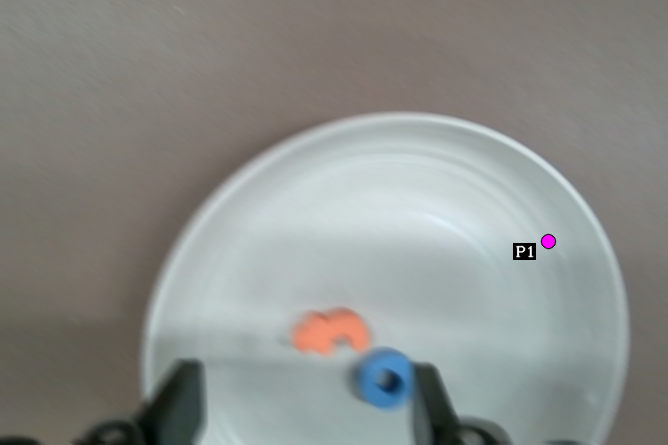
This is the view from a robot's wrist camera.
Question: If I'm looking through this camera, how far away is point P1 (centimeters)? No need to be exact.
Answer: around 22 centimeters

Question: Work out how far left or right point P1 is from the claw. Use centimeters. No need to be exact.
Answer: right by 10 centimeters

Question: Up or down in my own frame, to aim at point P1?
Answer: up

